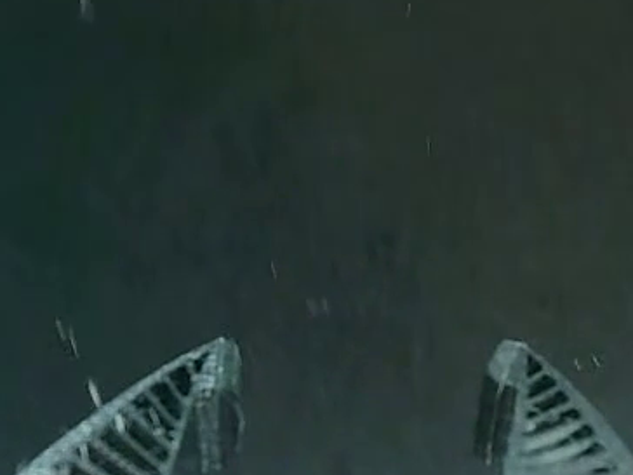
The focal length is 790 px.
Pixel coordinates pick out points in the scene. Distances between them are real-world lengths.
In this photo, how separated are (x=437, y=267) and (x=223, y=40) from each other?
125mm

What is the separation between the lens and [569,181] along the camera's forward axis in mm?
306

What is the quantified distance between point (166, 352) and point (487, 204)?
0.441 feet

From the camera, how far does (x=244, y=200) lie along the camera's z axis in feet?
1.01

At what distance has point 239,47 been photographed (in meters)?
0.32

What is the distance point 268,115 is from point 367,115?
39 millimetres

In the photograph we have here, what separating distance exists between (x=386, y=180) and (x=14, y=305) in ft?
0.50

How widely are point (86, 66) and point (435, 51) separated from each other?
14.1 centimetres

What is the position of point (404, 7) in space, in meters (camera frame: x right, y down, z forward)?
(0.035, -0.092, 0.321)

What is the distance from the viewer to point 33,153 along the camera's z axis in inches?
12.23

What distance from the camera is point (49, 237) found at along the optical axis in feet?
1.00

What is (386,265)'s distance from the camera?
301 mm

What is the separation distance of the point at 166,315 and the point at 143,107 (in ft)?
0.28

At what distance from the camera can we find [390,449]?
29.0 cm

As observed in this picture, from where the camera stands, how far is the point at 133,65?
1.043ft

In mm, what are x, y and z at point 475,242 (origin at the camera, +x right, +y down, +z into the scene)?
(60, 2, 302)

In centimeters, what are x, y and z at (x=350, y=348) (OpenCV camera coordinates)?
(1.3, 4.2, 29.6)

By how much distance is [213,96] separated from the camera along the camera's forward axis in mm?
315
